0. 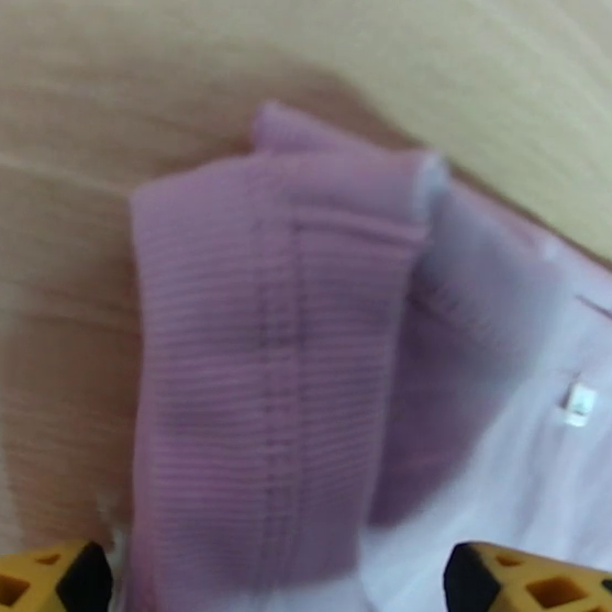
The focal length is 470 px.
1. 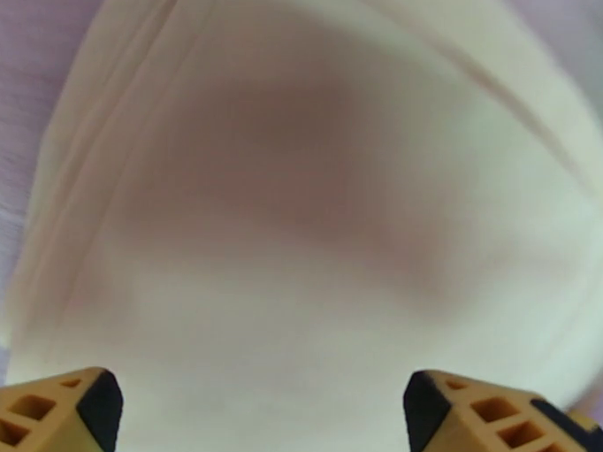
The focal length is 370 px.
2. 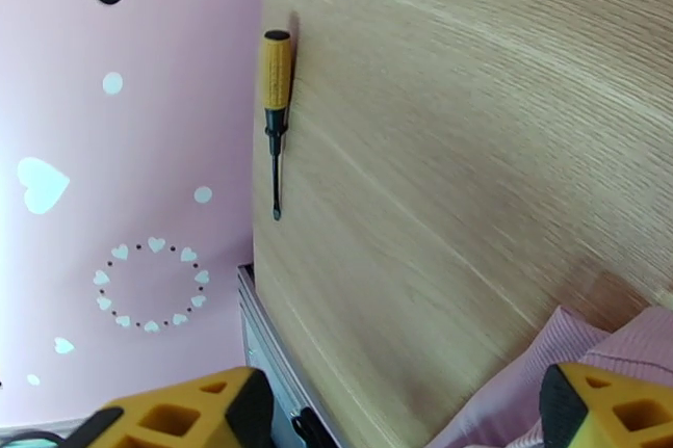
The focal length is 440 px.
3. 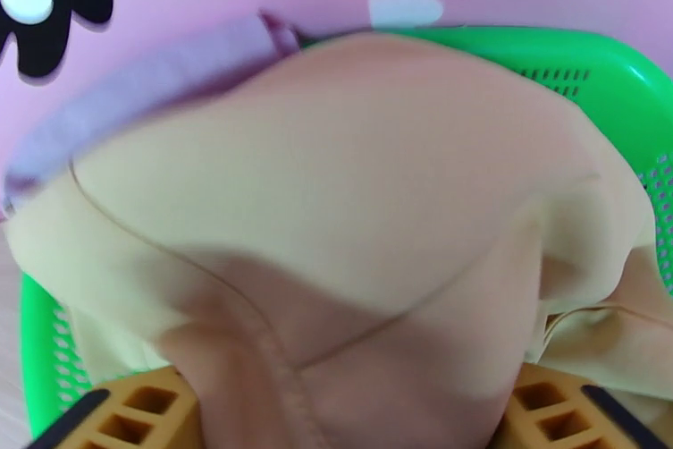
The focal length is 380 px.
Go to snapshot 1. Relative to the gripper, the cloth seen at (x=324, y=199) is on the right.
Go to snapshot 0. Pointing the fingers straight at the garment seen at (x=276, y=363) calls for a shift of 0.2 centimetres left and 4.8 centimetres up.
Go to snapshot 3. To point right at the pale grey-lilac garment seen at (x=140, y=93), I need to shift 8.6 centimetres left and 5.7 centimetres up.
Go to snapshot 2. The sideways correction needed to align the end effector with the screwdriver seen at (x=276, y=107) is 9.1 centimetres left.
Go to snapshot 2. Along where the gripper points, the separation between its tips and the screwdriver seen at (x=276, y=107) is 23.1 centimetres.
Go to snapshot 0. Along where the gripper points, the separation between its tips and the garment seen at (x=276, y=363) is 0.6 centimetres.
